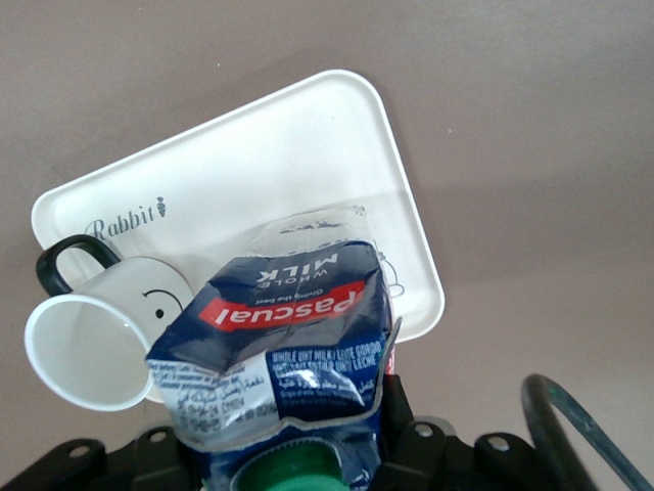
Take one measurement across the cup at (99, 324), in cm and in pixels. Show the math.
Physical size ≈ 11.0 cm
Edge pixels: (75, 403), (120, 260)
Apparent size = √((120 - 75)² + (403 - 260)²) = 150 px
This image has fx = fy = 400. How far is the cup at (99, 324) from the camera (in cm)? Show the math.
Depth = focal length × physical size / apparent size = 400 × 11.0 / 150 = 29.3 cm
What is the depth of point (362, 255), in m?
0.16
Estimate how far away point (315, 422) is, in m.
0.10
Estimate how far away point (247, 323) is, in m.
0.12
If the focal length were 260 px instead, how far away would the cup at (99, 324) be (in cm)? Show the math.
Depth = focal length × physical size / apparent size = 260 × 11.0 / 150 = 19.1 cm
